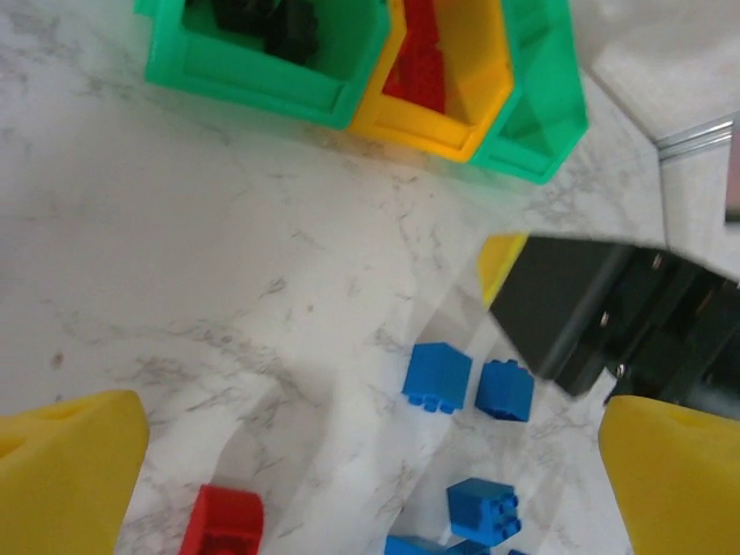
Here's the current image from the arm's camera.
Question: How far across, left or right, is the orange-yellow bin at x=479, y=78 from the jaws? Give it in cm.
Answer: 7.9 centimeters right

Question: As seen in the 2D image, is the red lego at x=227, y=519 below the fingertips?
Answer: yes

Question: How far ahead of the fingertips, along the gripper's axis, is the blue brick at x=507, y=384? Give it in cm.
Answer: 20.3 centimeters

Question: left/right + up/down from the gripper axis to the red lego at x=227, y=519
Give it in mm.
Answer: 69 millimeters left and 134 millimeters down

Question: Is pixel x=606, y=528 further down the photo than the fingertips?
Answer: yes

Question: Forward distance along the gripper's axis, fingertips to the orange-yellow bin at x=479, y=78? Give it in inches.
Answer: 12.3 inches

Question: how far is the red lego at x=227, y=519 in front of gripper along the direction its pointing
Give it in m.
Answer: 0.059 meters

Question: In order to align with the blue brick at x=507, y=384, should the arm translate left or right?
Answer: right

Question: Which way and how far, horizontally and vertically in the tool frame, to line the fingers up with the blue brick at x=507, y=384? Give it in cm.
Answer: 10.5 centimeters right and 17.9 centimeters down

